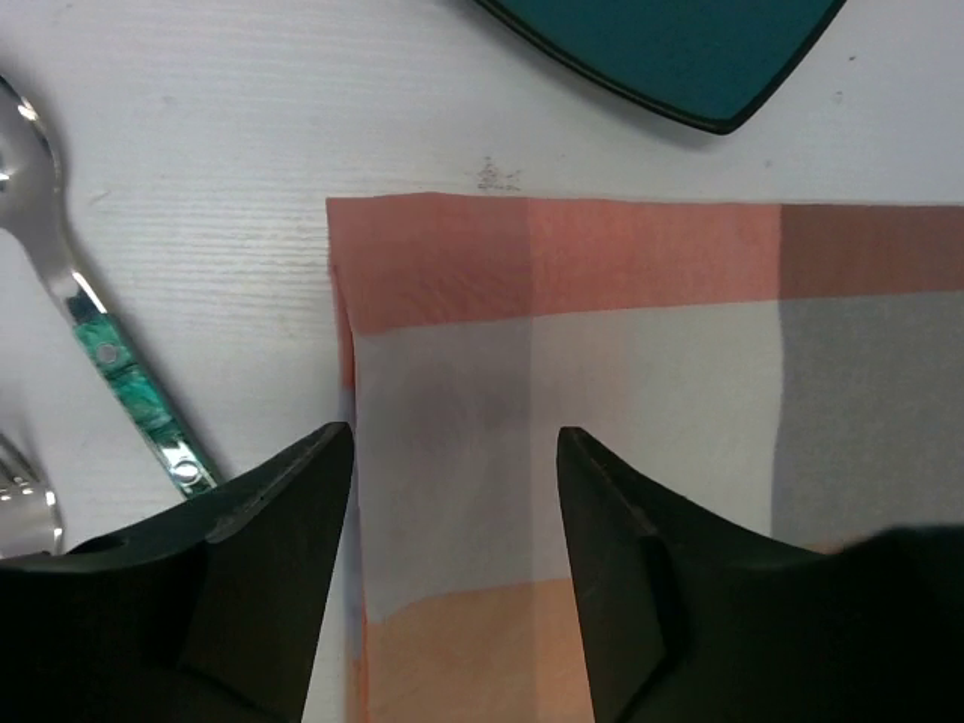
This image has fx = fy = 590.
To get the green patterned handle more centred, should the arm rotate the camera a bit left?
Answer: Yes
Which vertical edge of the picture, left or right, is furthest from the green patterned handle?
Answer: Right
